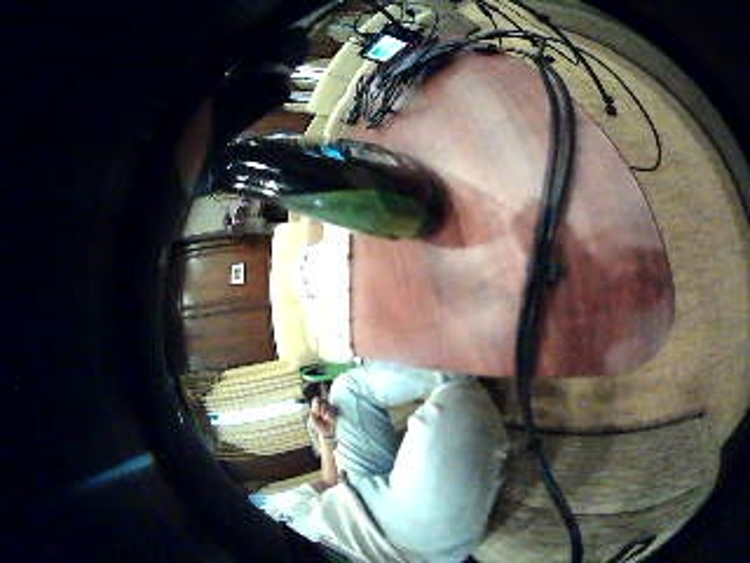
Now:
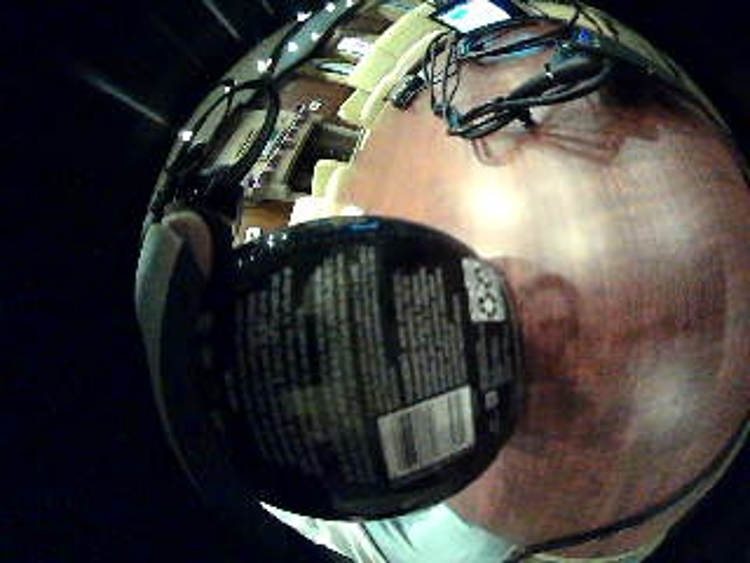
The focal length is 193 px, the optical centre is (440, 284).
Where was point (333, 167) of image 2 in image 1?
hidden
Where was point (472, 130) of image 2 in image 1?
[373, 122]
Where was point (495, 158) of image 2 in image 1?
[385, 130]
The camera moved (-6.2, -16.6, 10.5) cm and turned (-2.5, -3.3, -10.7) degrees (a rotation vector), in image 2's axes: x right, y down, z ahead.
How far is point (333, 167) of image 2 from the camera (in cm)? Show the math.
Same point in image 1: hidden, so can't triangulate
Depth by eye ≈ 132.9 cm
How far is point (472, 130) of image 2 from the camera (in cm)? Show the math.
Same point in image 1: (373, 122)
Lens distortion: too large to triangulate
Depth by eye ≈ 9.8 cm
